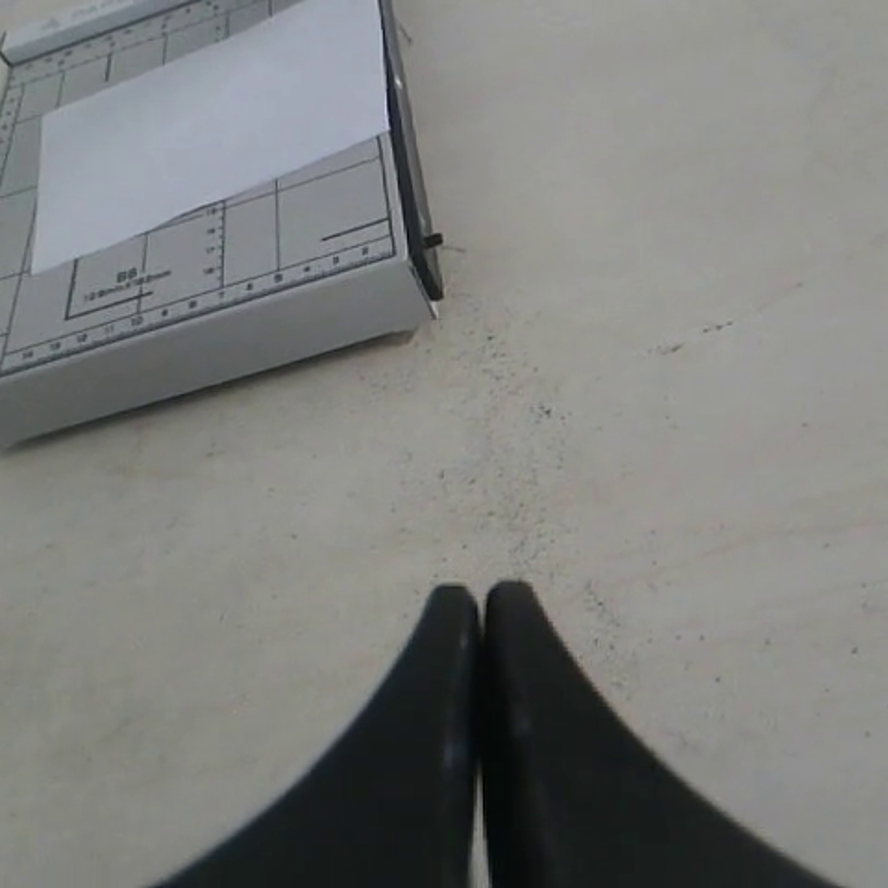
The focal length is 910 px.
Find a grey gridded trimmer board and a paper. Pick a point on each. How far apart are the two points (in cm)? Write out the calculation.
Grey gridded trimmer board: pixel (306, 267), depth ~ 29.5 cm
Paper: pixel (285, 93), depth ~ 35.6 cm
Offset across the image ~ 7.9 cm
Depth offset = 35.6 - 29.5 = 6.1 cm
Straight-line distance = sqrt(offset across the image**2 + depth offset**2) = sqrt(7.9**2 + 6.1**2) = 10.0 cm
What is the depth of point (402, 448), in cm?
29.1
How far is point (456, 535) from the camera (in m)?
0.268
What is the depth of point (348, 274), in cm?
28.9
